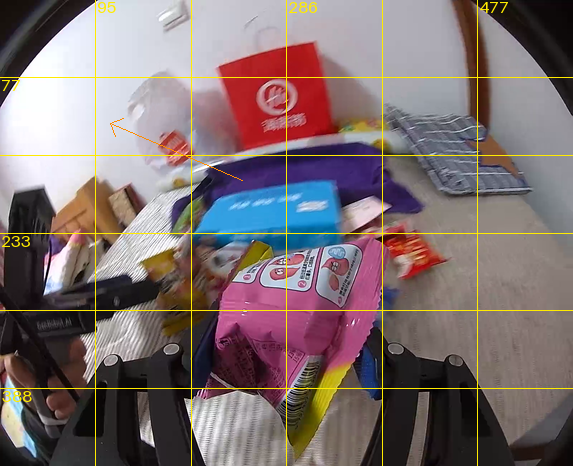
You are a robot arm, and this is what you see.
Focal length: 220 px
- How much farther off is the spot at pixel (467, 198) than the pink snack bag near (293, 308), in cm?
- approximately 18.1 centimetres
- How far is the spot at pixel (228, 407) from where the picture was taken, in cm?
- approximately 14.1 centimetres
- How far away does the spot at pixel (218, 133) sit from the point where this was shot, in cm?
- approximately 48.9 centimetres
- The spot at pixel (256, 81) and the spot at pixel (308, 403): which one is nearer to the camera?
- the spot at pixel (308, 403)
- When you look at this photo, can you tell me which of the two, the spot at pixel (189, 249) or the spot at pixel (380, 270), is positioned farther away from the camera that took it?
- the spot at pixel (189, 249)
